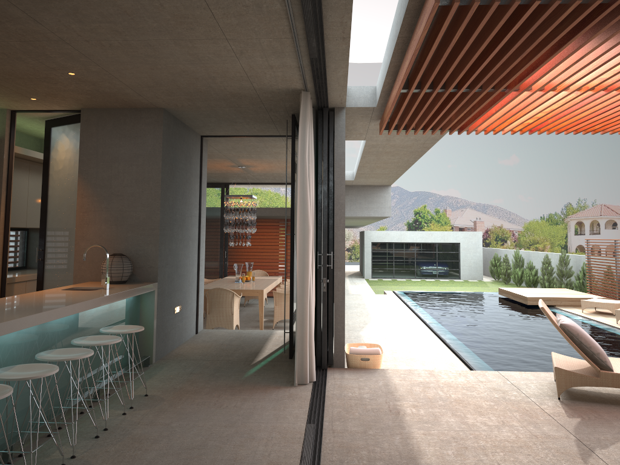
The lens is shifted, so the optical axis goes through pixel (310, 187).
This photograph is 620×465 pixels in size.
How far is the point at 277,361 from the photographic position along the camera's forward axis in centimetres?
617

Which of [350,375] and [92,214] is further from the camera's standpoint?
[92,214]

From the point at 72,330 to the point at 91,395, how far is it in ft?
1.86

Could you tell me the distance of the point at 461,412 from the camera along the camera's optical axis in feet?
14.8

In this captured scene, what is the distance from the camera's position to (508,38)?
3.53 m

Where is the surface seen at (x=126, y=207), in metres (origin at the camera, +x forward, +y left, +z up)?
(6.27, 2.15, -0.24)

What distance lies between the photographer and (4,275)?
21.0 ft

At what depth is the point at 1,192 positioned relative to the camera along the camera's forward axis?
6.37 metres

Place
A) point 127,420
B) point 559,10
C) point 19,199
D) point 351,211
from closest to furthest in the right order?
point 559,10
point 127,420
point 19,199
point 351,211

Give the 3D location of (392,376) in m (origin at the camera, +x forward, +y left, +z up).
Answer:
(5.65, -0.87, -1.99)

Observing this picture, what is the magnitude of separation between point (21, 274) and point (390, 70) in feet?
18.5

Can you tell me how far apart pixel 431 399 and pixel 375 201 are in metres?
11.1

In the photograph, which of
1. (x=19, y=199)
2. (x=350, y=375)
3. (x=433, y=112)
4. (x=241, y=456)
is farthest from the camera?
(x=19, y=199)

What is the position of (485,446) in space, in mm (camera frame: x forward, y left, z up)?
(3770, -1235, -1825)

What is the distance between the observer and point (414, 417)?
4.37m

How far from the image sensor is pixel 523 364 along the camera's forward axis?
24.7 ft

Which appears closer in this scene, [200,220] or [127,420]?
[127,420]

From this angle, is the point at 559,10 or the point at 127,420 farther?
the point at 127,420

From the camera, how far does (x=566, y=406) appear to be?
4679mm

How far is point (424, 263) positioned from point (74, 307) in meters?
28.5

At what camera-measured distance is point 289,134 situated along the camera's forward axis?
7935 millimetres

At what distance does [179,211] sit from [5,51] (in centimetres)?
308

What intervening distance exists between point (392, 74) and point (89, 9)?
2.65 metres
